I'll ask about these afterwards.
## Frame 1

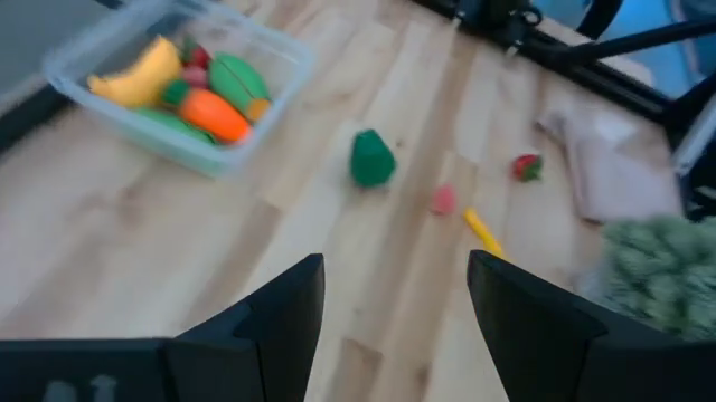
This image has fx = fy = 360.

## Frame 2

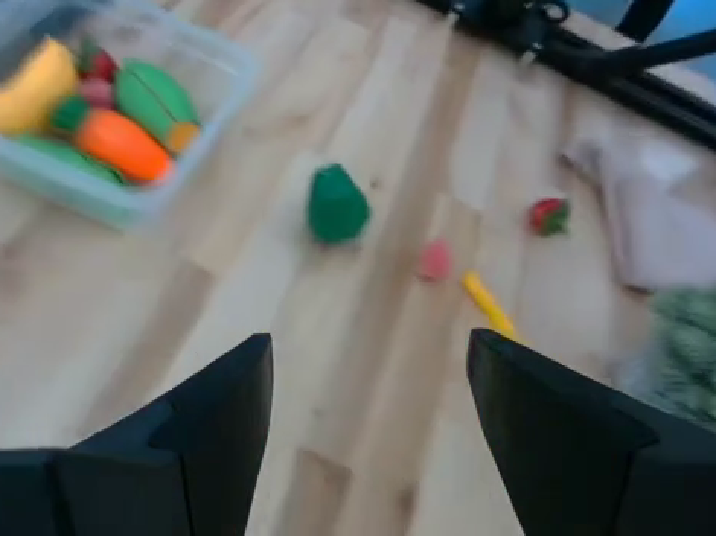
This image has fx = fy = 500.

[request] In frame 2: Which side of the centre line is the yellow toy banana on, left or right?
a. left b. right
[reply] a.
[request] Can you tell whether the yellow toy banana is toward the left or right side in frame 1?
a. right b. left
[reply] b.
